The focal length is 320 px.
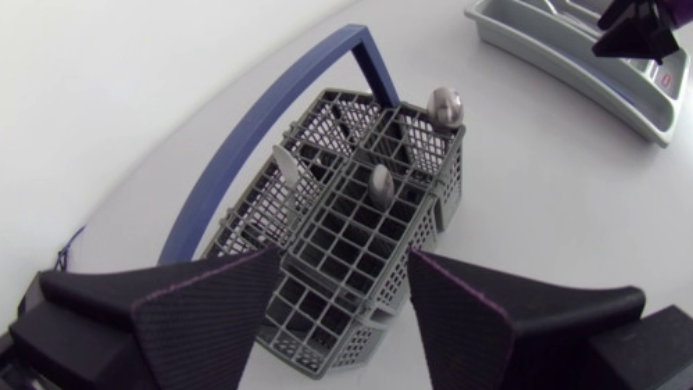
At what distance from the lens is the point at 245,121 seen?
159 millimetres

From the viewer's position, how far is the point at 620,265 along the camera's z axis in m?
0.23

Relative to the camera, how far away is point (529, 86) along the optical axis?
1.194 ft

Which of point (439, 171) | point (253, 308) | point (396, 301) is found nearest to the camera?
point (253, 308)

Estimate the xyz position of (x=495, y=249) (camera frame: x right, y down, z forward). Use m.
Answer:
(0.150, 0.057, 0.292)

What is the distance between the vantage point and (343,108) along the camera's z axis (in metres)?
0.28

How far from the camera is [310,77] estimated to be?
0.17 meters

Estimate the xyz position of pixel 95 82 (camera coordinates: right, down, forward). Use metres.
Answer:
(-0.468, -0.195, 0.416)

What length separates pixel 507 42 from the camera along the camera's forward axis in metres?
0.38

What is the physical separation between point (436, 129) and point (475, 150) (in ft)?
0.47

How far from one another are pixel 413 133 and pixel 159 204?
0.45 m

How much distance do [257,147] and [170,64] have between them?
0.865 ft

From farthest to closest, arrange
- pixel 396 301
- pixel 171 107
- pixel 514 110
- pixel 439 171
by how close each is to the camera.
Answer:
pixel 171 107 → pixel 514 110 → pixel 396 301 → pixel 439 171

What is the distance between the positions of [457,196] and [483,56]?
25.8 cm

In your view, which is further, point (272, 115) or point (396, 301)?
point (396, 301)

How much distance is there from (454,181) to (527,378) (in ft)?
0.79

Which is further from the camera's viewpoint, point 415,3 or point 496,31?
point 415,3

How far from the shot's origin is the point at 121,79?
44.9 centimetres

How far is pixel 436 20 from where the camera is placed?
488 millimetres

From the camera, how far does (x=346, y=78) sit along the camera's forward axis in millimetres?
480

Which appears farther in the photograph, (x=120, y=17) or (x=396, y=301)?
(x=120, y=17)

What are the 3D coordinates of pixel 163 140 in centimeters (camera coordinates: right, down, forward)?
(-39.2, -10.9, 58.3)

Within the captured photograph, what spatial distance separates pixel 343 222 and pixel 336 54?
120mm
